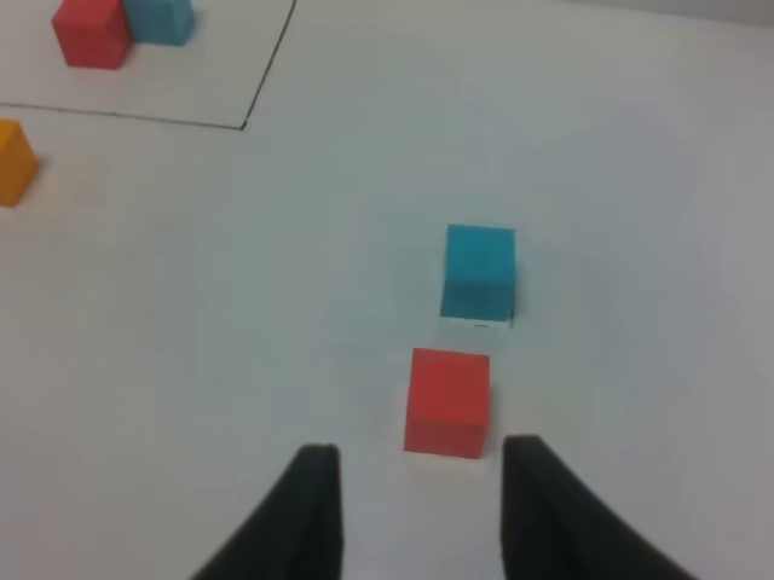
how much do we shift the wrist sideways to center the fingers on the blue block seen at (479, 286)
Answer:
Should be 4.9 cm right.
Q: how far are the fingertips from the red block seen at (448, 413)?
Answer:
Roughly 22.6 cm.
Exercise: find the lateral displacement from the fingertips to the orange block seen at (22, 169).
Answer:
It comes to 23.6 cm left.
